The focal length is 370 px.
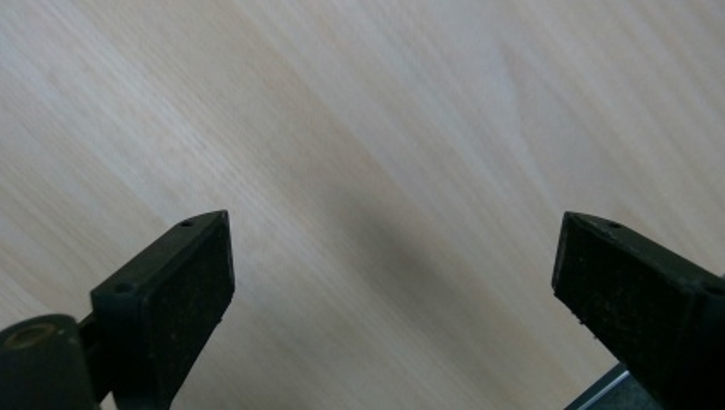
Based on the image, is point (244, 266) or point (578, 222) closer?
point (578, 222)

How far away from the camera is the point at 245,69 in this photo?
0.476 feet

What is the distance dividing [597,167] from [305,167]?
12.3 centimetres

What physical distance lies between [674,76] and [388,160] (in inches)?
4.87

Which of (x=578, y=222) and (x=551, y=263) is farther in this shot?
(x=551, y=263)

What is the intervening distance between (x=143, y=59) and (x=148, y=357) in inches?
4.94

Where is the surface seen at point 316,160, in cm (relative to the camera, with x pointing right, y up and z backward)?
(-1.9, 1.8, -15.1)

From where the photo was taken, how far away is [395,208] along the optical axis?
0.156 m

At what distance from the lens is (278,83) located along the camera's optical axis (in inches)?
5.77

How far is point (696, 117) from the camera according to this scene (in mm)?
156

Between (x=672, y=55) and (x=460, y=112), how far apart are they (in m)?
0.091

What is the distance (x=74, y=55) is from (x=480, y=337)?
202 millimetres

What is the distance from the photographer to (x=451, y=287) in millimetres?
162

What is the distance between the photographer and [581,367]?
0.170 meters

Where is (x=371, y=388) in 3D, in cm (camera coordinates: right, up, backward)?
(0.4, -8.2, -16.6)

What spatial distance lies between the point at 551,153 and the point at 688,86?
63 millimetres

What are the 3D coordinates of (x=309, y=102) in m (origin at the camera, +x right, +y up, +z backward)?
(-0.021, 0.041, -0.148)

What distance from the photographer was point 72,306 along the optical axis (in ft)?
0.505

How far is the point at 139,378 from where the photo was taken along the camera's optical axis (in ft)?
0.204

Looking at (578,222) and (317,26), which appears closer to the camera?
(578,222)

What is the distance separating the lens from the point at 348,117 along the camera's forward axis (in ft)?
0.491
